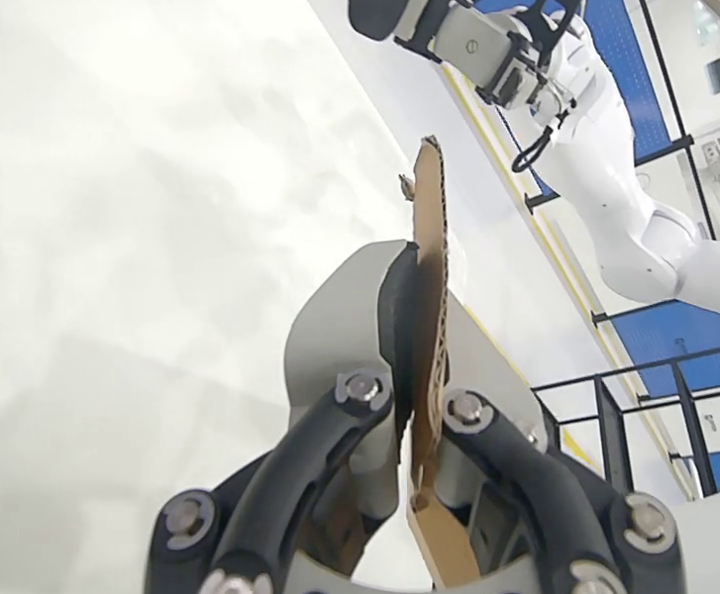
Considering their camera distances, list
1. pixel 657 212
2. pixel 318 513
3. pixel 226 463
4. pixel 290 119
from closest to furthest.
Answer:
1. pixel 318 513
2. pixel 226 463
3. pixel 290 119
4. pixel 657 212

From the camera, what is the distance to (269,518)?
70mm

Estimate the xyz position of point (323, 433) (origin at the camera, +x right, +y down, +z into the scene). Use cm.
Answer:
(-0.6, 2.3, 8.3)

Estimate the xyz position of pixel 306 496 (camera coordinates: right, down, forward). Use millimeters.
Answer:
(-8, 31, 76)

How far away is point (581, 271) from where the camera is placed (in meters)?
3.617

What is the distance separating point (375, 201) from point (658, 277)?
1.205 feet

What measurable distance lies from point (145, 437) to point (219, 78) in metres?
0.304

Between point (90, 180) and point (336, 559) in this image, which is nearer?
point (336, 559)

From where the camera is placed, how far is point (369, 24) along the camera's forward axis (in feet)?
1.053

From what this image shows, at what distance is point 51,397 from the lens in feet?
0.858

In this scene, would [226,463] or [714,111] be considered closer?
[226,463]

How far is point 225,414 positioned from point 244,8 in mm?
397

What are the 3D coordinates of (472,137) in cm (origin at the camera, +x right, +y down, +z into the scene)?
(72.1, -102.8, 295.6)

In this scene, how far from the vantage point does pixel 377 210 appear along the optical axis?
59.0cm

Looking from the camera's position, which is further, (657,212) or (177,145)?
(657,212)

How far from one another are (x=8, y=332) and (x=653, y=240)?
624 mm

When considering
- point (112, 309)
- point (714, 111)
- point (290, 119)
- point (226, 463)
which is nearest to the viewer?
point (112, 309)

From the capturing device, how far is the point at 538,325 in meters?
2.853

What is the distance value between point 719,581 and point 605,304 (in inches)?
143.55

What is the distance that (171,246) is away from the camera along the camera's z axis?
34.5 cm

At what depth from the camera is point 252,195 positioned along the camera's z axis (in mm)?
422

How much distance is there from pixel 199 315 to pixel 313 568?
30.2 centimetres

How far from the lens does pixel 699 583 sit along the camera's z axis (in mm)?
403
